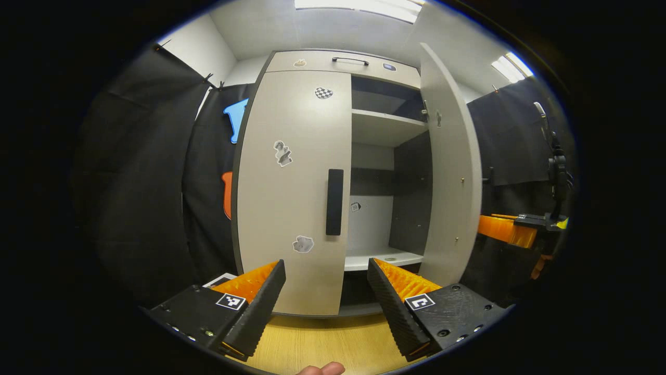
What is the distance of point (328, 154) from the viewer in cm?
34.0

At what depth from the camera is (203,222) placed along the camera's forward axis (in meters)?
0.634

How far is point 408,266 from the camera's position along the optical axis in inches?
17.63

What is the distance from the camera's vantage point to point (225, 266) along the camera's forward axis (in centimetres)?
64.9

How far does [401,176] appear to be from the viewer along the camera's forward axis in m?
0.612

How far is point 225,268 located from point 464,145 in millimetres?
1094

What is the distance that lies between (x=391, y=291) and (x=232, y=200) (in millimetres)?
343

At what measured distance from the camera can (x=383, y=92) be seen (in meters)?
0.443

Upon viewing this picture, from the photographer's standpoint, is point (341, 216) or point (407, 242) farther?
point (407, 242)

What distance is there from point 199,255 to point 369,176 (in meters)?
0.980

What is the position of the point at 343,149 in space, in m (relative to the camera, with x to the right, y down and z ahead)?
(0.023, -0.098, 0.343)

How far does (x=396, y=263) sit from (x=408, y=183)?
32.3 cm

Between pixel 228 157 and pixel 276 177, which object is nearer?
pixel 276 177

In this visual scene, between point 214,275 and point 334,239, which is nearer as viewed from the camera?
point 334,239

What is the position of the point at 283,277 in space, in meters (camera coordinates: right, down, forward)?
(-0.048, 0.099, 0.139)

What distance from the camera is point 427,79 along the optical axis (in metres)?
0.328

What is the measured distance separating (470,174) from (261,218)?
1.475 ft

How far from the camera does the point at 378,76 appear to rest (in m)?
0.361

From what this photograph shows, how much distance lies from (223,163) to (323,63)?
2.221 feet

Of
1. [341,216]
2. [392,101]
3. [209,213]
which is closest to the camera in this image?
[341,216]

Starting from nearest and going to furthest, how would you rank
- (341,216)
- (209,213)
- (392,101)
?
(341,216), (392,101), (209,213)

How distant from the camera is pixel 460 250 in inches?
10.35

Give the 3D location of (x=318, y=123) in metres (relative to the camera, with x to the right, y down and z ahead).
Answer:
(-0.030, -0.164, 0.338)
